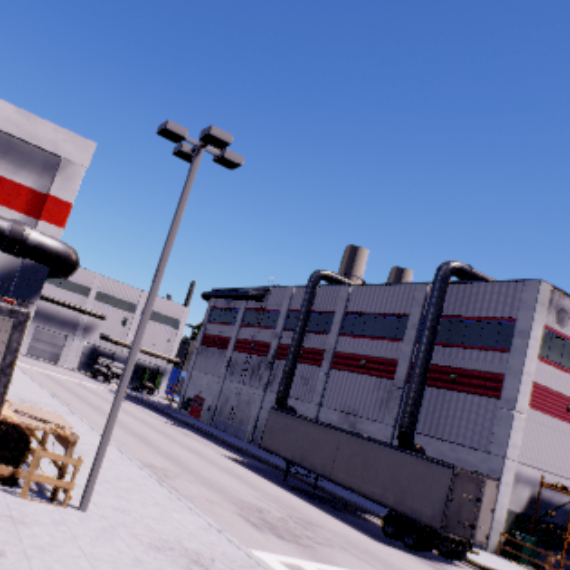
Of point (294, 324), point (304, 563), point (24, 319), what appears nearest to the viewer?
point (24, 319)

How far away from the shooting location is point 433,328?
127 feet

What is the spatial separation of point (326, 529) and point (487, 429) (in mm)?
14439

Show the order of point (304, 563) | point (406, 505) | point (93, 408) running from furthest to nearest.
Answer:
point (93, 408) > point (406, 505) > point (304, 563)

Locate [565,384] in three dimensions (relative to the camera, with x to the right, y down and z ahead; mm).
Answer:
(15489, 5625, 36963)

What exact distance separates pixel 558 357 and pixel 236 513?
23536 millimetres

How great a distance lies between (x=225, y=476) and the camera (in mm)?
29155

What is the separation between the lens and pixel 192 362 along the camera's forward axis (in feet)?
220

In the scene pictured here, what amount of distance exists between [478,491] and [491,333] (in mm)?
13170

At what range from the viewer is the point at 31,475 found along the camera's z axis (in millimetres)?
12752

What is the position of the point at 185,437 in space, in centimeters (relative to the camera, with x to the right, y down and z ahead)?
(-752, 1107, 4194)

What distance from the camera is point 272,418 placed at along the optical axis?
126ft

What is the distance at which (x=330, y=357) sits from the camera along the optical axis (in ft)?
157

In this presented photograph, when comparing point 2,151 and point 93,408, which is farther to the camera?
point 93,408

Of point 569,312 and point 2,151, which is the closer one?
point 2,151

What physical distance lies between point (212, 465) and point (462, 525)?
1241cm

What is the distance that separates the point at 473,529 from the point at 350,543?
228 inches

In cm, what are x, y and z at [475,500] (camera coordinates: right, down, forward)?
(750, 888, 2618)

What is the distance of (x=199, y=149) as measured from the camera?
15.4 m

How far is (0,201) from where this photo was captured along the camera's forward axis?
61.3 feet

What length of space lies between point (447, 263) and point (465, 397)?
8.46m

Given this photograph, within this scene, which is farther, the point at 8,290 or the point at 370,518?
the point at 370,518

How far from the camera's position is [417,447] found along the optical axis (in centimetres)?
3766
